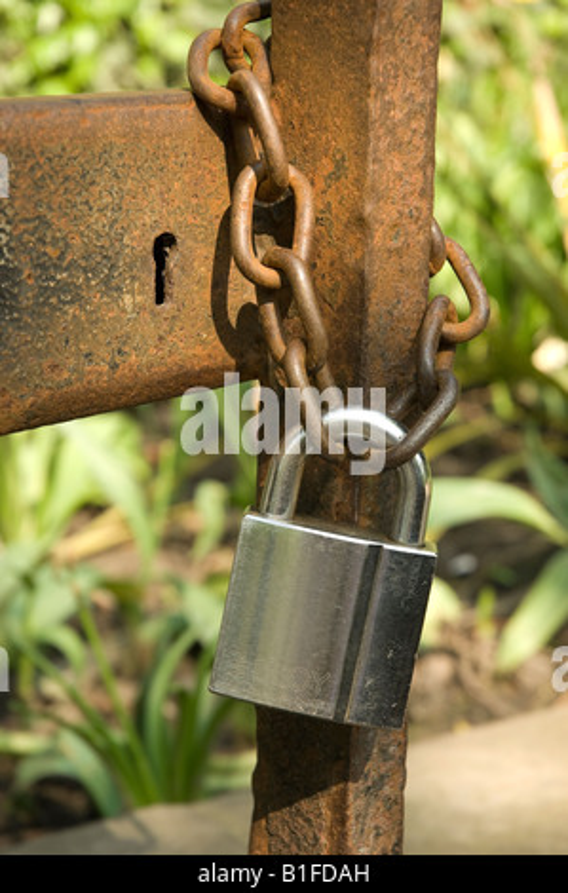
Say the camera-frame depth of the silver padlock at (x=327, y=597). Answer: 52.3 cm
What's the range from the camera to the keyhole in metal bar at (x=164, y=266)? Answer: 52.3 cm
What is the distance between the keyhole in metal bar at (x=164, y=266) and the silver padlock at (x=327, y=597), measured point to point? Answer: 10.7 cm
